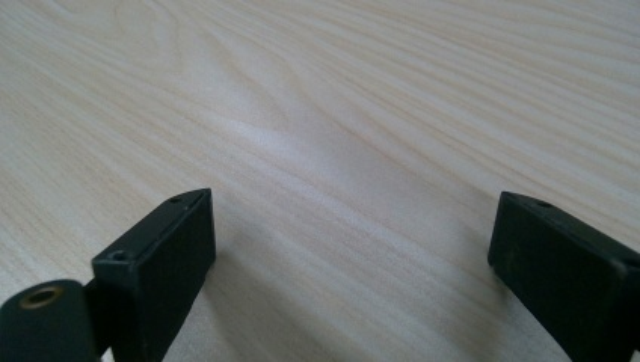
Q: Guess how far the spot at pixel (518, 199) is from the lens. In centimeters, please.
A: 7.9 cm
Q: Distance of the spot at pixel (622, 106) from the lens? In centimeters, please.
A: 12.9 cm
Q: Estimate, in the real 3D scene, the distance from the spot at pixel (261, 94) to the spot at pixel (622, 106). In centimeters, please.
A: 14.4 cm
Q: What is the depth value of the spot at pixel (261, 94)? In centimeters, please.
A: 13.3 cm
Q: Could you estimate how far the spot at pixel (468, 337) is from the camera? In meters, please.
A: 0.091 m
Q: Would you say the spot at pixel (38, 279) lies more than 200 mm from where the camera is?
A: no
